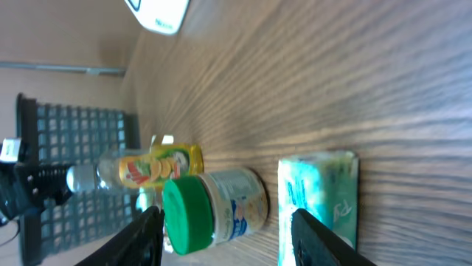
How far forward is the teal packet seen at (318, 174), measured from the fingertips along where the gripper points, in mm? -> Looks like 36 millimeters.
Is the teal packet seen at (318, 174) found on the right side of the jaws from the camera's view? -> yes
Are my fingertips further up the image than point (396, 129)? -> No.
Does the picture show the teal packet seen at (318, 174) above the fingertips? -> Yes.
